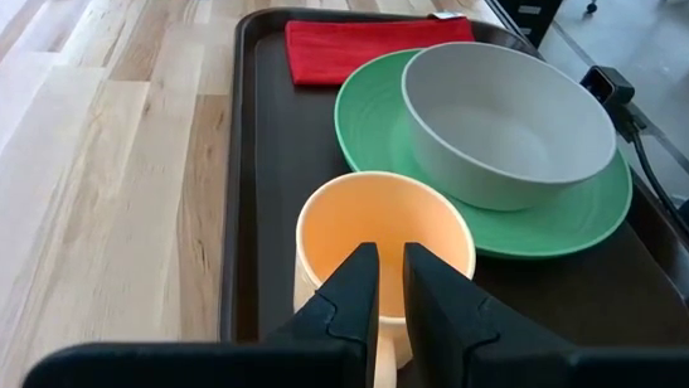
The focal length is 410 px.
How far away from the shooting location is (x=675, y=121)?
204.8cm

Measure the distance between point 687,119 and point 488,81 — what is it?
2408mm

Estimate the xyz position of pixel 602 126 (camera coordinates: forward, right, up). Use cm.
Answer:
(31.5, 20.6, 5.4)

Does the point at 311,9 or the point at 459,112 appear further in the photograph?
the point at 311,9

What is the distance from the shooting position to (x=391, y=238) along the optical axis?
9.91 inches

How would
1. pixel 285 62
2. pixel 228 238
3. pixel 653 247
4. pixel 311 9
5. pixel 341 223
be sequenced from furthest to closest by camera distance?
pixel 311 9, pixel 285 62, pixel 653 247, pixel 228 238, pixel 341 223

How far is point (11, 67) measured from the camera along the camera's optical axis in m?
0.388

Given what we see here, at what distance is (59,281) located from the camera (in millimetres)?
258

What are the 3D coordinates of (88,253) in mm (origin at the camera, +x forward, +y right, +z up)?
(273, -169, -40)

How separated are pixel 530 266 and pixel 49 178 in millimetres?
369

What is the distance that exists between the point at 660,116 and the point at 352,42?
2.312 meters

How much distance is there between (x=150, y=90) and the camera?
1.285ft

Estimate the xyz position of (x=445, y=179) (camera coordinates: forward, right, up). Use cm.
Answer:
(30.7, 7.7, 1.1)

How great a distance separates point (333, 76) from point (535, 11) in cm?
58.6

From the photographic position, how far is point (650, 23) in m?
2.892

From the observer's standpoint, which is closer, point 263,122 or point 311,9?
point 263,122

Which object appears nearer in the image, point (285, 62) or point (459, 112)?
point (459, 112)

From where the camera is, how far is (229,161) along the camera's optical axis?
327 millimetres

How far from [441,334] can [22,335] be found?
0.264m

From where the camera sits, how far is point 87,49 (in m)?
0.421

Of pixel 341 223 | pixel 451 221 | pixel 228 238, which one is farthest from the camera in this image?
pixel 228 238

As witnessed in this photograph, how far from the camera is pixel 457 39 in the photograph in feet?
1.660

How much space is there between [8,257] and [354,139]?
25.1 cm
